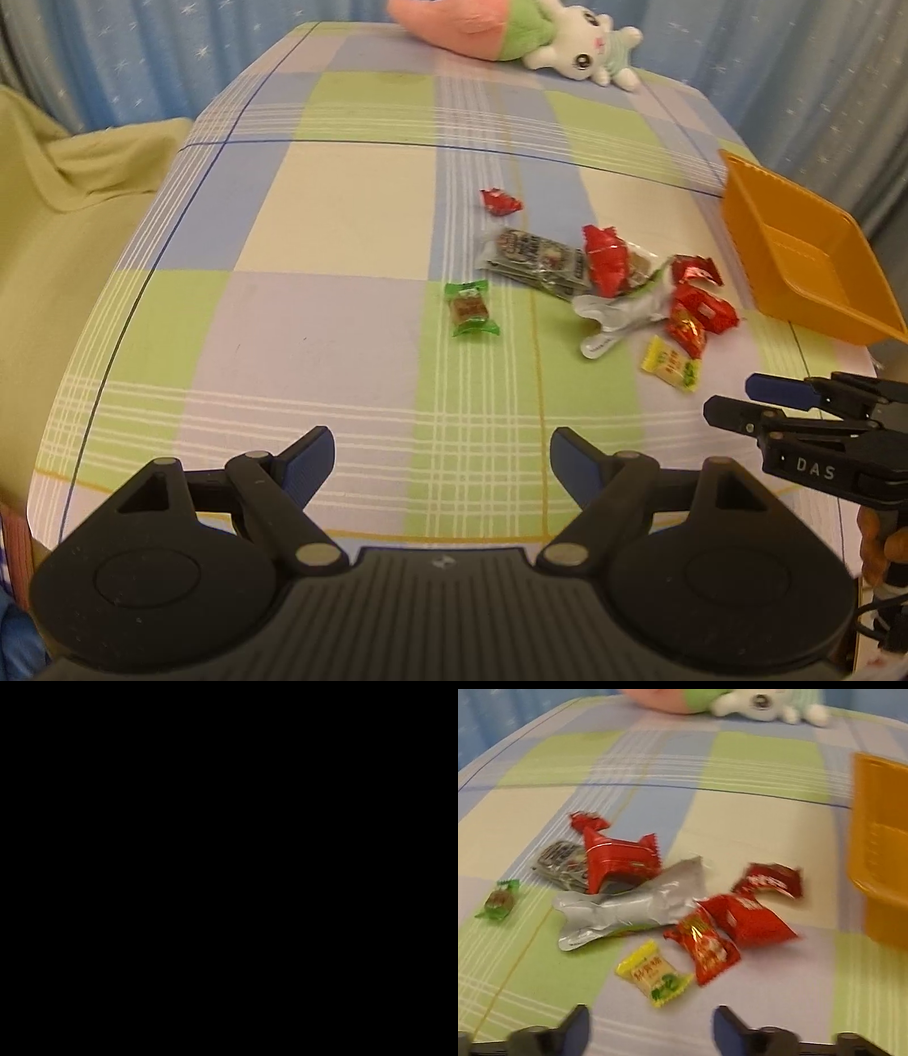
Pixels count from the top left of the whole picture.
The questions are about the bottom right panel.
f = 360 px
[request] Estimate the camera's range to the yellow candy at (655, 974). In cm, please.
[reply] 21.4
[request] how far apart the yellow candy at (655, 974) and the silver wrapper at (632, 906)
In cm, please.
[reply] 4.8
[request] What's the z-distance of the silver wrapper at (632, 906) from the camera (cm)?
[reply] 23.5
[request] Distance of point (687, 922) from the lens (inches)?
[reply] 9.0
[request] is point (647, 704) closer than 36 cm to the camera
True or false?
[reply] false
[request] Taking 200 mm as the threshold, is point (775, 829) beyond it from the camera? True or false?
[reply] true
